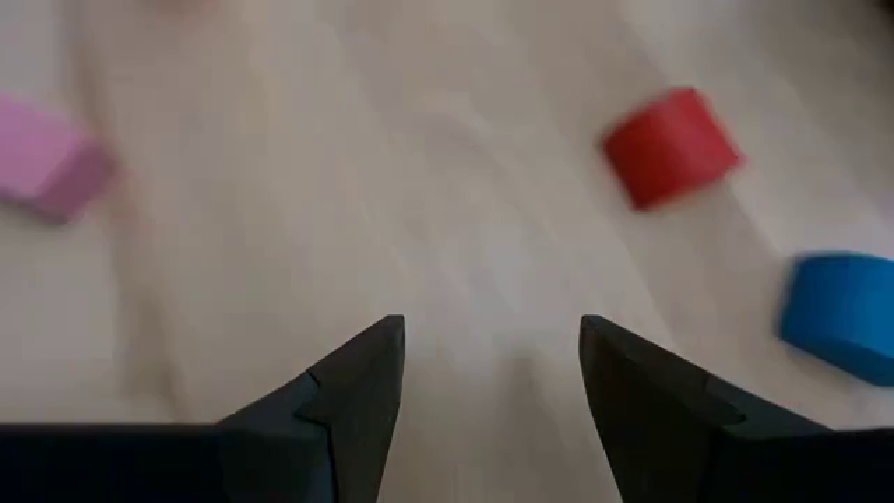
Operator: Explaining to a person looking back at the camera: is the red block located at 671,147 on their right or left relative to the pink bar located at 50,154?
Robot: Left.
Operator: To crop this photo so the pink bar located at 50,154 stays in but the blue block located at 838,315 is cut off, which side should I trim from, left or right?
Robot: Right.
Operator: Would nudging the blue block located at 838,315 rightward in the camera's view give it more room from the red block located at 671,147?
Robot: Yes.
Operator: In pixel coordinates with the origin at the top-left and y increasing downward, which has the smaller y value: the red block located at 671,147 or the blue block located at 838,315?
Robot: The red block.
